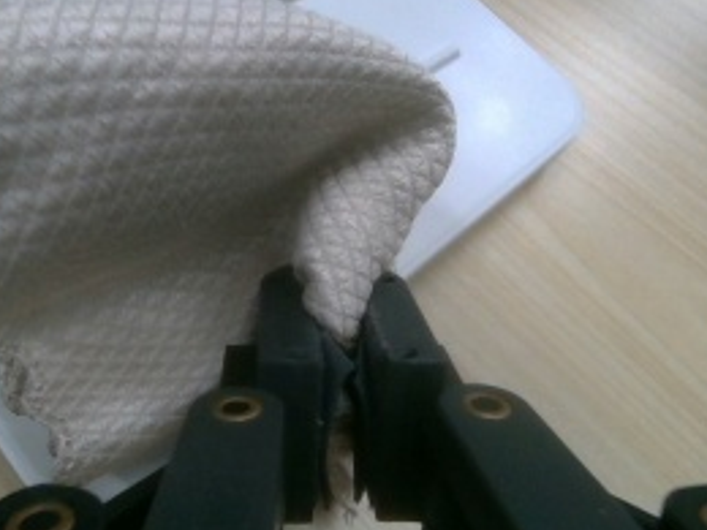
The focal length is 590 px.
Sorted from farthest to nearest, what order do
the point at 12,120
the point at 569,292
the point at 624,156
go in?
the point at 624,156, the point at 569,292, the point at 12,120

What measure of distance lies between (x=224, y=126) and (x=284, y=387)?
32 mm

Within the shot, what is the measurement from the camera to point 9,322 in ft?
0.222

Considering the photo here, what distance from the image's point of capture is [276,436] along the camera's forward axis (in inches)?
2.44

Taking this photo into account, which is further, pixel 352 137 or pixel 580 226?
pixel 580 226

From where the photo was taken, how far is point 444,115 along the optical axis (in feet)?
0.302

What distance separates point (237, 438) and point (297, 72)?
0.137ft

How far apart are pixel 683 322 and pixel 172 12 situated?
0.508ft

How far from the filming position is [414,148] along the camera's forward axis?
0.092 meters

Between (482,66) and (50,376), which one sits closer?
(50,376)

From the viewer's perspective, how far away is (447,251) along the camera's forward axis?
15.5 cm

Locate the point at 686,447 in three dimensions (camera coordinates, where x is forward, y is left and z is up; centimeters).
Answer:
(14.9, -7.7, -4.3)

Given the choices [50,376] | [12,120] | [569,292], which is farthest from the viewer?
[569,292]

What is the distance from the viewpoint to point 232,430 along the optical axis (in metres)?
0.062

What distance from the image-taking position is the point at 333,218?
0.287 ft

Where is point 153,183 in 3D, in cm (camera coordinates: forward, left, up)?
(6.5, 2.3, 0.9)

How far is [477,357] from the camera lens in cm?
14.4

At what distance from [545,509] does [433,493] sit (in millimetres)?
21

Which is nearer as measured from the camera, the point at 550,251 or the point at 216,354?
the point at 216,354

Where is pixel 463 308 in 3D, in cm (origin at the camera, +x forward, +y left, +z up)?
(14.9, -2.6, -1.1)

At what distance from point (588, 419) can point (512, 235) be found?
0.163ft

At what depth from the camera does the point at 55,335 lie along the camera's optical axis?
0.245 ft

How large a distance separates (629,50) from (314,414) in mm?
199
